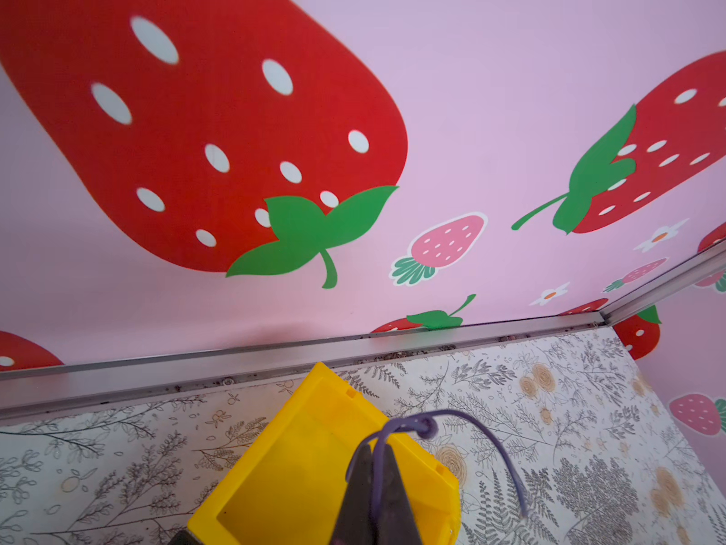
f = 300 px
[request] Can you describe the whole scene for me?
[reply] A purple cord with a knot is held by dark gripper jaws above an open yellow container. The container sits on a pale surface printed with plants and flowers. Behind it are pink panels with red and pink strawberries, edged by metallic strips.
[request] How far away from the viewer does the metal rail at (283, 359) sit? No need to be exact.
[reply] It's roughly 33 centimetres from the lens.
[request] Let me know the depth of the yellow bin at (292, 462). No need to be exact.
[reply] That's 26 centimetres.
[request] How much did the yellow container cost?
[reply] Can't tell from the photo.
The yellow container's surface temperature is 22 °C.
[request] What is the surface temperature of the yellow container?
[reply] 22 °C
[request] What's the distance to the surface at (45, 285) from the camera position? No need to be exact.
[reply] It's about 20 centimetres away.
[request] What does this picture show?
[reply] A dark gripper holds a knotted purple cord over a yellow container, in front of pink panels printed with strawberries.
